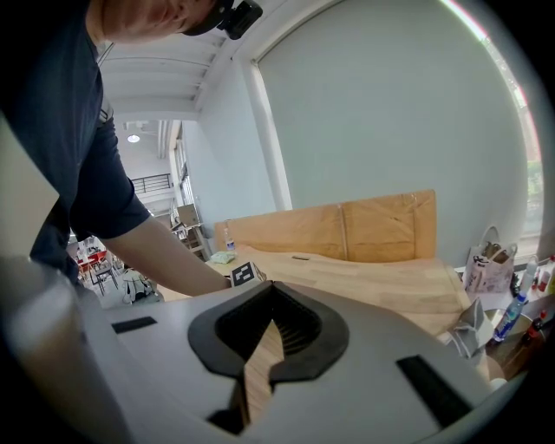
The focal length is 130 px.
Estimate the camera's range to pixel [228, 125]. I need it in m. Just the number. 1.105
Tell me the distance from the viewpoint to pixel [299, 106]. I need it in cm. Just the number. 77.5
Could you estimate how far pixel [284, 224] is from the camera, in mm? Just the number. 846
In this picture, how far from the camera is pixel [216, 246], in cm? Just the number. 181.3
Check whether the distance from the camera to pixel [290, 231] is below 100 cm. Yes
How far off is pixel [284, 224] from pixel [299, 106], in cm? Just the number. 87.0
